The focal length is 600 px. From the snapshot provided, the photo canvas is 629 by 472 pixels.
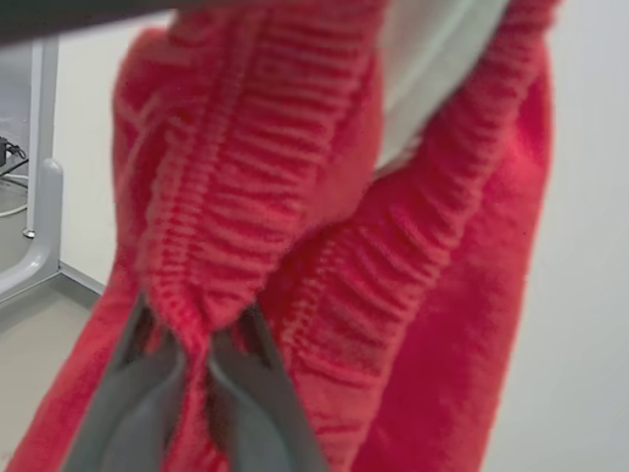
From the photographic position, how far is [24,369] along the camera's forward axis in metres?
0.770

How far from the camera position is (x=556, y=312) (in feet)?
2.002

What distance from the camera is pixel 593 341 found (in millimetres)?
606

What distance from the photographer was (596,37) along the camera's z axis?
0.522 metres

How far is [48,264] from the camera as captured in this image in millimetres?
863

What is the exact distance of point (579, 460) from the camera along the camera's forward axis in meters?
0.652

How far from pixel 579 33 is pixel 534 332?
277 millimetres

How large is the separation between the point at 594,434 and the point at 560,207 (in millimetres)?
238

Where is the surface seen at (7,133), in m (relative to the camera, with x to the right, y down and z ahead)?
(-0.807, -0.276, 1.467)

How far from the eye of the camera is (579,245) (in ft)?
1.913

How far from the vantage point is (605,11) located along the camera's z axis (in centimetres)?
51.4

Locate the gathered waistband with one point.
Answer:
[253,153]

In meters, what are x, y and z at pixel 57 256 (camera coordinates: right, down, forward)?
(-0.396, 0.031, 0.872)
